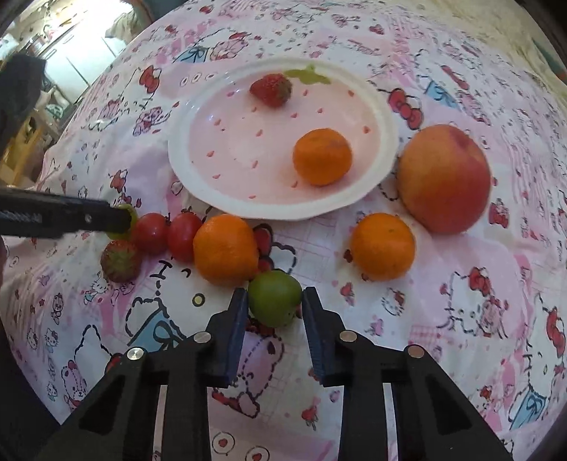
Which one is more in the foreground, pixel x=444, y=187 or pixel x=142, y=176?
pixel x=444, y=187

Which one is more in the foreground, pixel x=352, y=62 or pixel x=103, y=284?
pixel x=103, y=284

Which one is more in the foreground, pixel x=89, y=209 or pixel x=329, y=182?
pixel x=89, y=209

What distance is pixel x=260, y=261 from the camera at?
about 15.5 cm

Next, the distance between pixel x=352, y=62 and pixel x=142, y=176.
about 26.4 cm

